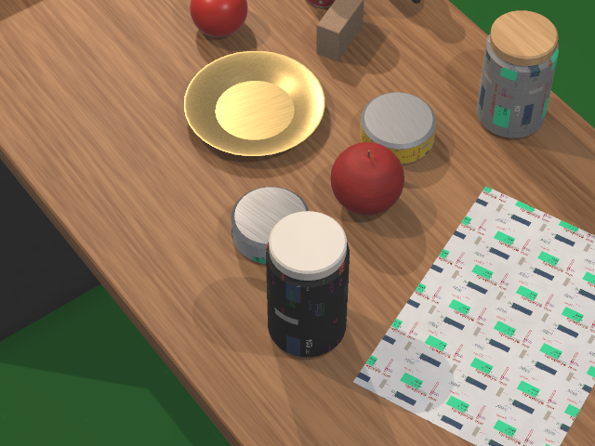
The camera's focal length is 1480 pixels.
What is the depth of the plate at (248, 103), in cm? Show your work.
Actual span ≈ 16.2 cm
Opposite edges: (184, 103), (324, 103)
Span in pixels = 324 - 184 = 140 px
Distance from the camera = focal length · actual span / span in pixels = 1480 · 16.2 / 140 = 171.3 cm
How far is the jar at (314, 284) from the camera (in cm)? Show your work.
Actual span ≈ 7.9 cm
Opposite edges: (267, 284), (348, 284)
Span in pixels = 348 - 267 = 81 px
Distance from the camera = focal length · actual span / span in pixels = 1480 · 7.9 / 81 = 144.3 cm
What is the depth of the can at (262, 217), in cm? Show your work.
Actual span ≈ 8.5 cm
Opposite edges: (238, 248), (286, 189)
Span in pixels = √((286 - 238)² + (248 - 189)²) = 76 px
Distance from the camera = focal length · actual span / span in pixels = 1480 · 8.5 / 76 = 165.5 cm
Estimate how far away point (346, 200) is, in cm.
158.5
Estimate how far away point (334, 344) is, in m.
1.506
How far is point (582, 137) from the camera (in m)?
1.692
